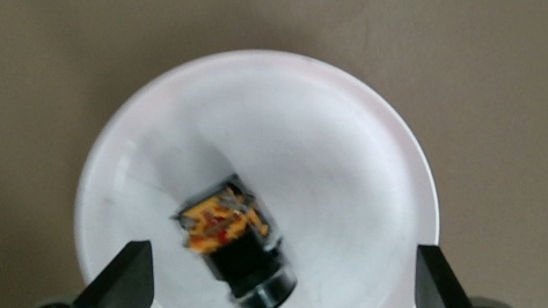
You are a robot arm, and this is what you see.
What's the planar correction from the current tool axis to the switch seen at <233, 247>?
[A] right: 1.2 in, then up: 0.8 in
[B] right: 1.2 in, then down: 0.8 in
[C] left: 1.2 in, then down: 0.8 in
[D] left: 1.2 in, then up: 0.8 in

[C]

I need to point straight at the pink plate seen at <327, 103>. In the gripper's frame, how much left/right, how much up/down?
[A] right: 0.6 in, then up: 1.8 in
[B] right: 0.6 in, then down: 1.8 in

[A]

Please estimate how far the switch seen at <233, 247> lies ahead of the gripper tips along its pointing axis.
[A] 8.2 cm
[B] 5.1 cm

[B]

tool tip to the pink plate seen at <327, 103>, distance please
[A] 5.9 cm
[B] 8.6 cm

[B]

